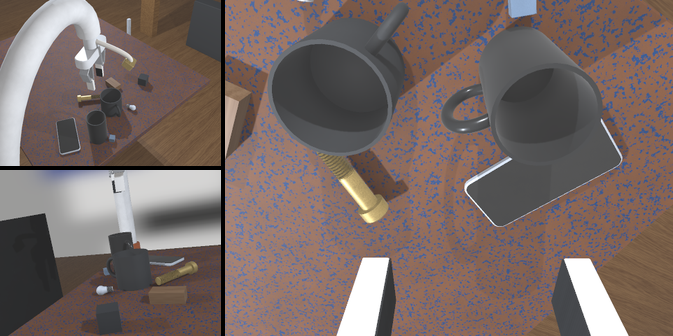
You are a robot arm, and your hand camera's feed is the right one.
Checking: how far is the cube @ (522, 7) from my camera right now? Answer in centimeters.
27.9

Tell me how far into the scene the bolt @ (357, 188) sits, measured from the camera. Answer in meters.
0.367

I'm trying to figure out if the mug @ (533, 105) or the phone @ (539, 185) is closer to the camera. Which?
mug

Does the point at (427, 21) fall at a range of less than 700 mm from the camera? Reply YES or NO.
YES

